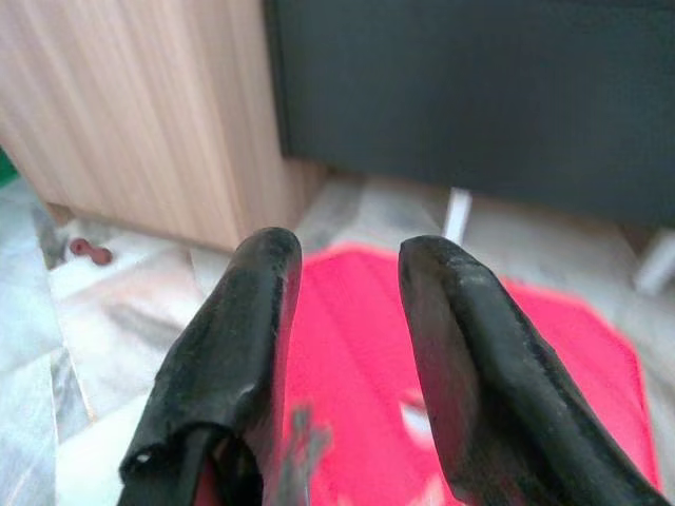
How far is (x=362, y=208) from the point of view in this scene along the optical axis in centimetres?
111.2

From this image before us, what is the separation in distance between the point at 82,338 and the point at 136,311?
0.361 feet

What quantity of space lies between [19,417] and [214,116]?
62.9 cm

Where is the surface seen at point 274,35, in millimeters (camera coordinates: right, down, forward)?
(-98, -352, 704)

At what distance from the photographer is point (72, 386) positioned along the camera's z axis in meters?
0.78

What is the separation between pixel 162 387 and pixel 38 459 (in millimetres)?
846

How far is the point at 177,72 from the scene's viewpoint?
0.61m

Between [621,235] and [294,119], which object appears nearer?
[294,119]

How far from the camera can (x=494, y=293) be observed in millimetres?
67

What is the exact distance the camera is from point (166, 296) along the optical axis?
91.3 cm

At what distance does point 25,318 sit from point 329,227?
0.69 meters

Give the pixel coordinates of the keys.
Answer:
[311, 446]

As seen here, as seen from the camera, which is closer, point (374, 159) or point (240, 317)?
point (240, 317)

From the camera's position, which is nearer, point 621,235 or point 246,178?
point 246,178

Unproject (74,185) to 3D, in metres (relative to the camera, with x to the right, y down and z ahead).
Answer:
(-0.569, -0.135, 0.926)

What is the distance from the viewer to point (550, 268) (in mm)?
936

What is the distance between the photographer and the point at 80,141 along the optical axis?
81.4 cm

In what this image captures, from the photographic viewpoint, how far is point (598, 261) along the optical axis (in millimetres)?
943
